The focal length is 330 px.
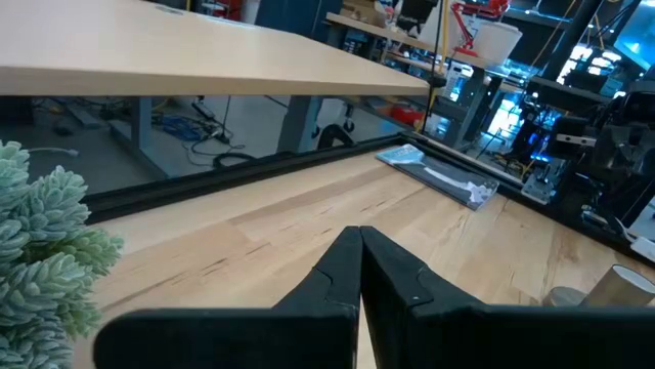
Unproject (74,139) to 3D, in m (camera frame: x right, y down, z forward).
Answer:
(-1.426, -0.264, 1.827)

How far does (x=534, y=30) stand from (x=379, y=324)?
11.386 feet

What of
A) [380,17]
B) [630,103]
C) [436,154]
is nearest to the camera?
[630,103]

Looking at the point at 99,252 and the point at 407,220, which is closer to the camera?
the point at 99,252

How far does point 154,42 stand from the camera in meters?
0.53

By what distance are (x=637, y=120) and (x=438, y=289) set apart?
0.57 meters

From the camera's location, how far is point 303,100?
1127 mm

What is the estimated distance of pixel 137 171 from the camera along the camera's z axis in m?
1.73

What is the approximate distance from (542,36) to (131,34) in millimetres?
3194

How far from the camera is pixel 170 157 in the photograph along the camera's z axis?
1835 mm

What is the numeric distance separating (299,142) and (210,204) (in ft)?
2.64

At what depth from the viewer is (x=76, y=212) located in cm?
15.2

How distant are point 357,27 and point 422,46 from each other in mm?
473

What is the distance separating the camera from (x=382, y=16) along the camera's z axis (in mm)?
2175

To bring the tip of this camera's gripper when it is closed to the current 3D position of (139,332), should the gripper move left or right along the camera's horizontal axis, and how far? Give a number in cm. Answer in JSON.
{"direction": "left", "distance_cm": 3.0}

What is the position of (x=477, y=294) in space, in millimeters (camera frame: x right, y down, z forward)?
(166, 121, 372)

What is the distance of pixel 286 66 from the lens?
65.8 cm

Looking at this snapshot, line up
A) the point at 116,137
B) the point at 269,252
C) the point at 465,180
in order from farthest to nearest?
the point at 116,137
the point at 465,180
the point at 269,252

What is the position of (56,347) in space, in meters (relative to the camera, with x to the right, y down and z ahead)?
(-0.107, 0.063, 0.128)

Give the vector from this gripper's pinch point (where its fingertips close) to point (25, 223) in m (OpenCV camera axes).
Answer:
(-0.131, -0.004, 0.021)

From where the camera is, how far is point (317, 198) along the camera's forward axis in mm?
465

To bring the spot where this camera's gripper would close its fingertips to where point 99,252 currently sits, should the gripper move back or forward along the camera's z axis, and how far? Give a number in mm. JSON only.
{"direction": "forward", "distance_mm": 49}

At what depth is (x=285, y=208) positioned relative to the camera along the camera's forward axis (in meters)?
0.42

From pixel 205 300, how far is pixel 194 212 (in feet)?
0.41

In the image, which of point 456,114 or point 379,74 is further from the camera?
point 456,114

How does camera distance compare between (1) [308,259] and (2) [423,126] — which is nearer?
(1) [308,259]

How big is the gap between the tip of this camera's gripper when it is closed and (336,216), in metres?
0.33
